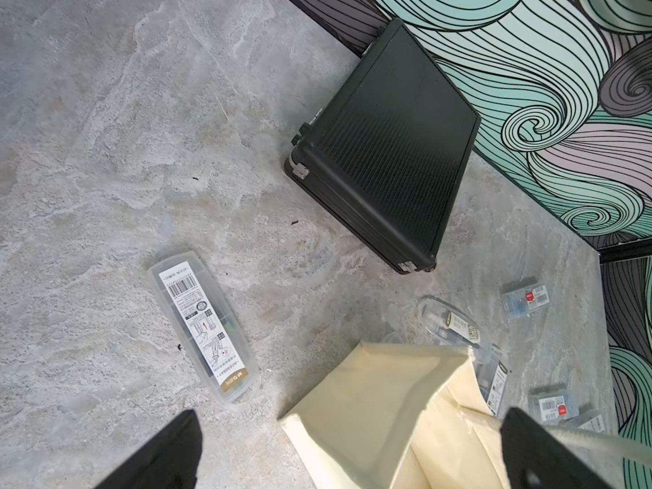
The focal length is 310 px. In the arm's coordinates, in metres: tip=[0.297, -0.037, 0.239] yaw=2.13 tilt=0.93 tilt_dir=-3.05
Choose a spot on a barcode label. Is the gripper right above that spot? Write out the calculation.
Barcode label: pixel (186, 283)
Going straight down, the gripper lands at: (221, 377)
Error right in the image ≈ -0.039 m
Error up in the image ≈ 0.073 m
Image right, in the arm's axes = (cos(yaw), sin(yaw)) = (cos(2.13), sin(2.13)) = (-0.531, 0.848)
Image up, in the arm's axes = (-sin(yaw), cos(yaw)) = (-0.848, -0.531)
Move = error right * image right + error up * image up = -0.039 * (-0.531, 0.848) + 0.073 * (-0.848, -0.531) = (-0.041, -0.072) m
New position = tip + move = (0.297, -0.037) + (-0.041, -0.072) = (0.256, -0.109) m
Distance to move = sqrt((-0.041)^2 + (-0.072)^2) = 0.083 m
Lined up (within 0.02 m)? 0.083 >= 0.02, so no
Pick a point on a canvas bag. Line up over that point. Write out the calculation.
Canvas bag: pixel (391, 431)
Going straight down, the gripper lands at: (221, 377)
Error right in the image ≈ 0.097 m
Error up in the image ≈ -0.031 m
Image right, in the arm's axes = (cos(yaw), sin(yaw)) = (cos(2.13), sin(2.13)) = (-0.531, 0.848)
Image up, in the arm's axes = (-sin(yaw), cos(yaw)) = (-0.848, -0.531)
Move = error right * image right + error up * image up = 0.097 * (-0.531, 0.848) + (-0.031) * (-0.848, -0.531) = (-0.025, 0.099) m
New position = tip + move = (0.297, -0.037) + (-0.025, 0.099) = (0.272, 0.062) m
Distance to move = sqrt((-0.025)^2 + 0.099^2) = 0.102 m
Lined up to begin with (within 0.02 m)? 0.102 >= 0.02, so no
